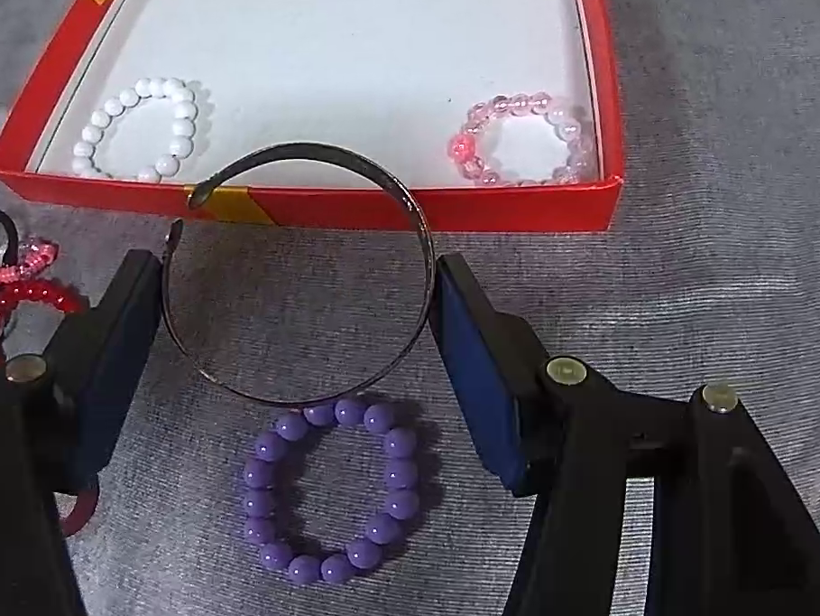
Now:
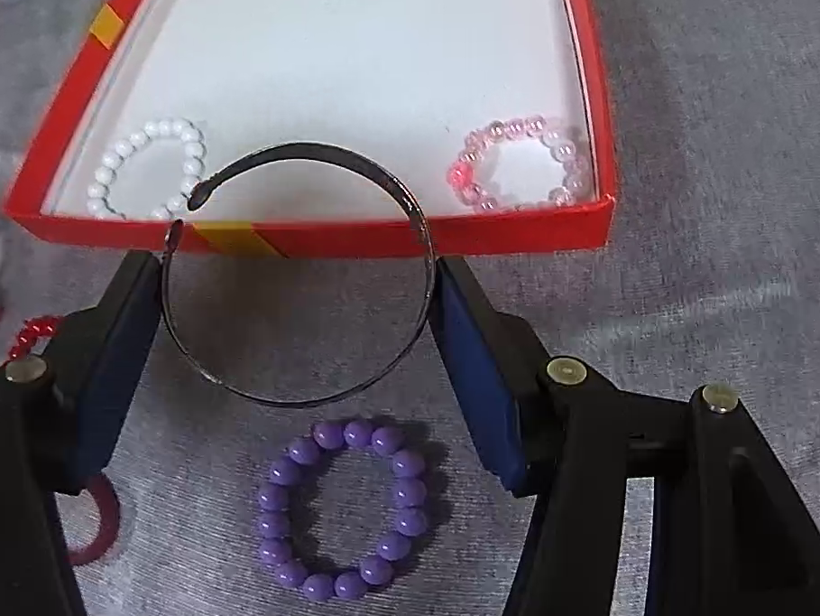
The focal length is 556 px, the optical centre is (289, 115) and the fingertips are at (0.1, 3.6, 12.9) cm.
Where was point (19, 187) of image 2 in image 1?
[3, 144]
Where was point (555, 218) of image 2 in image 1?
[557, 197]
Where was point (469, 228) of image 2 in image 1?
[470, 204]
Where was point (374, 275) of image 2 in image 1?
[370, 247]
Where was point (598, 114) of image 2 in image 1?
[605, 97]
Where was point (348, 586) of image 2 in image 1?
[335, 570]
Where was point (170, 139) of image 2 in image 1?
[160, 99]
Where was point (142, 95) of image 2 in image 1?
[133, 54]
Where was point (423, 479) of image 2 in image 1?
[415, 460]
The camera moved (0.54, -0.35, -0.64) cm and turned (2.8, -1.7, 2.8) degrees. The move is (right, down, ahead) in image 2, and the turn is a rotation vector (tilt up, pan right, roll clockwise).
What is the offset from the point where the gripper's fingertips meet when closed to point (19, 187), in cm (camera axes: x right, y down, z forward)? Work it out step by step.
Same point in image 1: (3, 144)
Lens distortion: too large to triangulate
Depth ≈ 25.7 cm
Right of the camera ≈ -13.7 cm
Down from the camera ≈ 3.6 cm
Offset = (right, down, depth) − fingertips = (-13.7, 3.6, 25.7) − (0.1, 3.6, 12.9) = (-13.8, 0.0, 12.8) cm
Would closing now pinch that exact spot? no
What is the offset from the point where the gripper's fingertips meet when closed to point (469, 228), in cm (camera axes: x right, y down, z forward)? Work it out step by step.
Same point in image 1: (470, 204)
Lens distortion: small
With the camera's turn undone = (470, 204) rotated by (-2.8, 1.7, -2.8) degrees = (495, 224)
Disparity in x = 495 − 469 = 26 px
Pixels from centre = 495 − 289 = 206 px
Depth = (focal length × move right − pixels from centre × move ahead) / disparity = (556 × 0.54 − 206 × (-0.64)) / 26 = (300.24 − (-131.84)) / 26 = 432.08 / 26 = 16.6 cm
Right of the camera ≈ 5.7 cm
Down from the camera ≈ 3.6 cm
Offset = (right, down, depth) − fingertips = (5.7, 3.6, 16.6) − (0.1, 3.6, 12.9) = (5.6, 0.0, 3.7) cm
Would closing now pinch that exact spot? no
